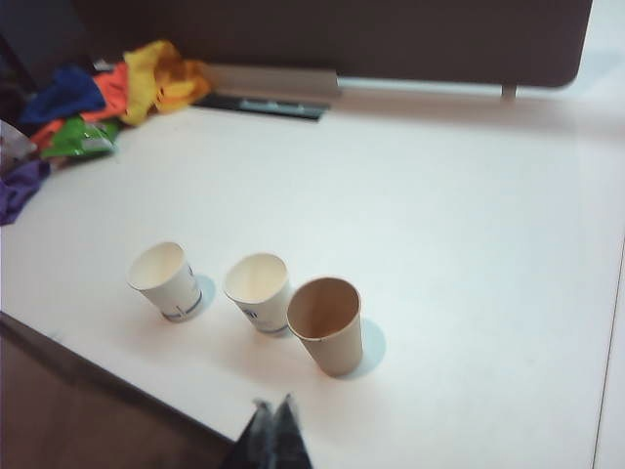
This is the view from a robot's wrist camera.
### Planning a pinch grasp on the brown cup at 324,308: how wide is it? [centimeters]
6.9 cm

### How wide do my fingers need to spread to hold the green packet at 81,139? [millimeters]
84 mm

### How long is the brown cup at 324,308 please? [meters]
0.098 m

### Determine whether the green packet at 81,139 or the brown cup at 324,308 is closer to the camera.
the brown cup

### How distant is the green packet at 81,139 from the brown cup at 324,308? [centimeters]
69.6 cm

